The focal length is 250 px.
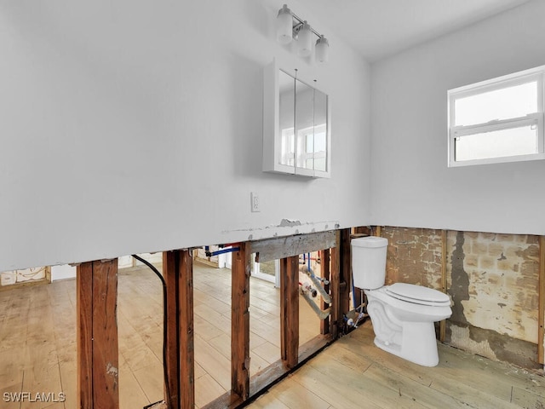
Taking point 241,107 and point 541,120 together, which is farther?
point 541,120

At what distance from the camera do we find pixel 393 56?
7.72ft

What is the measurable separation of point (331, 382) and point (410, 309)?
773mm

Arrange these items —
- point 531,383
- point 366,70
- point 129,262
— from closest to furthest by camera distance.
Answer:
point 531,383
point 366,70
point 129,262

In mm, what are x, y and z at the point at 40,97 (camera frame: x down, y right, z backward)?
(-348, -755, -814)

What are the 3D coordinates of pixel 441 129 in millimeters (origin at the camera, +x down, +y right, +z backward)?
(-622, 1412, -2090)

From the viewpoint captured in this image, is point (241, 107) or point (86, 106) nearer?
point (86, 106)

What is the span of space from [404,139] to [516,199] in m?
0.93

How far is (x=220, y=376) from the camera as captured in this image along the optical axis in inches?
66.8

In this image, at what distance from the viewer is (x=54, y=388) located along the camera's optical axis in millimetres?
1586

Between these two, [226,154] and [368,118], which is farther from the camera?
[368,118]

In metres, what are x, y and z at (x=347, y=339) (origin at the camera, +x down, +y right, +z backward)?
(1.18, 0.66, -2.18)

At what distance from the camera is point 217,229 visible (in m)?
1.29

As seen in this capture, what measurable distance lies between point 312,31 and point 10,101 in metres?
1.71

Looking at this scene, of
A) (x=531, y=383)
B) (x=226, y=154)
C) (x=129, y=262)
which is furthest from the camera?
(x=129, y=262)

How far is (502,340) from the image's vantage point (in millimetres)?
1862

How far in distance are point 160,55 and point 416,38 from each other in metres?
2.13

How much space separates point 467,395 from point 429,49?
2.58 m

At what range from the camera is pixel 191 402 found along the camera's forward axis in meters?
1.25

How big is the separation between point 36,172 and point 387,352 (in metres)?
2.41

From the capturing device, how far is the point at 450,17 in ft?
6.08

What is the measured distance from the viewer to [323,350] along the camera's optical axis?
2.01 meters

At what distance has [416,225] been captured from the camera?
2.25m
